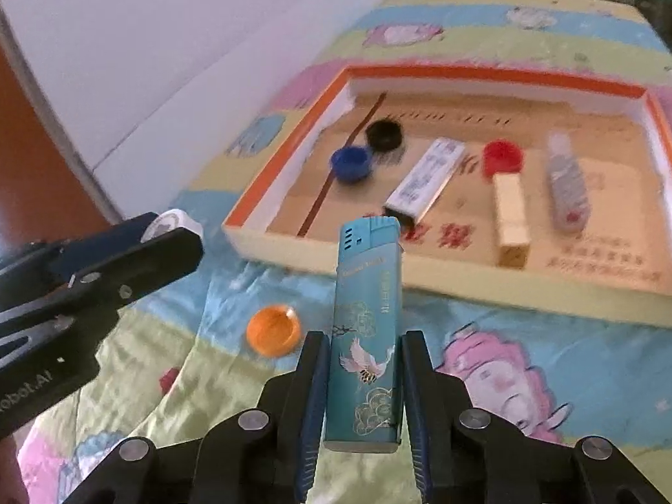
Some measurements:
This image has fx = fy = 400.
<question>In a coordinate system for this image where y increases upward, would the teal lighter get a lower y value than the black cap located at (385, 135)?
1. yes
2. no</question>
<answer>1</answer>
<question>Which of the red cap located at (503, 157) or the teal lighter sits with a smaller gap to the image's lower border?
1. the red cap
2. the teal lighter</question>
<answer>2</answer>
<question>If you widened the canvas to add room next to the black cap located at (385, 135) on the side away from the orange cap located at (273, 329), which edge would you extend, right or left?
1. left
2. right</question>
<answer>2</answer>
<question>If the red cap located at (503, 157) tows the blue cap located at (353, 164) behind it, which way is the pair heading in the image, left or right?
1. left
2. right</question>
<answer>2</answer>
<question>With depth measured from the camera, does `depth(the teal lighter) < depth(the orange cap located at (273, 329))` hold?
1. yes
2. no</question>
<answer>1</answer>
<question>Is pulling the black cap located at (385, 135) to the right in the photo a way to move it away from the red cap located at (503, 157)?
1. yes
2. no</question>
<answer>2</answer>
